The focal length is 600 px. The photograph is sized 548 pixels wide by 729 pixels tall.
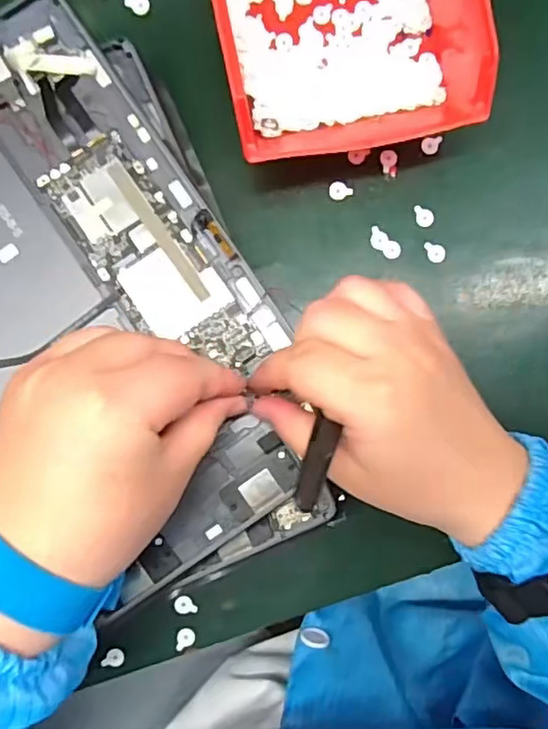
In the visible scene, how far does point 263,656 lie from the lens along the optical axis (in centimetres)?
43.2

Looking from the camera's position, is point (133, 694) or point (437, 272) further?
point (133, 694)

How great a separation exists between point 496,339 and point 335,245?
0.101 metres

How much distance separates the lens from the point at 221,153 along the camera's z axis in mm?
325

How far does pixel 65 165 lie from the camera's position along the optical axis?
0.958 ft

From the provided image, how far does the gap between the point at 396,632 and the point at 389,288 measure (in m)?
0.279

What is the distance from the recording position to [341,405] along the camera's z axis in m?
0.231

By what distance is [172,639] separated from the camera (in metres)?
0.320

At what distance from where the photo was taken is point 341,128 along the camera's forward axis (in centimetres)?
32.2

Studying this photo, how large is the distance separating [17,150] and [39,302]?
6.9 centimetres

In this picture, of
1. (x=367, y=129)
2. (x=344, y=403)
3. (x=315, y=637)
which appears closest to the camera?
(x=344, y=403)

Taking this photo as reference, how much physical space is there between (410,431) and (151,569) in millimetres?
141

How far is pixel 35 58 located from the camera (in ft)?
0.967

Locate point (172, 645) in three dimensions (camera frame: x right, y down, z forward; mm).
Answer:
(-54, 151, 322)

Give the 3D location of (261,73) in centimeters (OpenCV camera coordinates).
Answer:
(-0.6, -15.1, 32.6)

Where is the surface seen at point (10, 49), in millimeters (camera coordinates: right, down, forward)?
(-118, -142, 294)

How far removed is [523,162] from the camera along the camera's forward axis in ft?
1.084

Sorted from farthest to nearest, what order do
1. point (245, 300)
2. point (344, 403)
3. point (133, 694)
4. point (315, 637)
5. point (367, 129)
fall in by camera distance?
point (133, 694), point (315, 637), point (367, 129), point (245, 300), point (344, 403)

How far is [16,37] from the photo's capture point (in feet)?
0.969

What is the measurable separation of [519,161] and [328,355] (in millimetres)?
182

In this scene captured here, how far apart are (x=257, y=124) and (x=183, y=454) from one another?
7.14 inches

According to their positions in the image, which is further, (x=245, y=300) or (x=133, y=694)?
(x=133, y=694)

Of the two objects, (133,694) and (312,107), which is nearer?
(312,107)
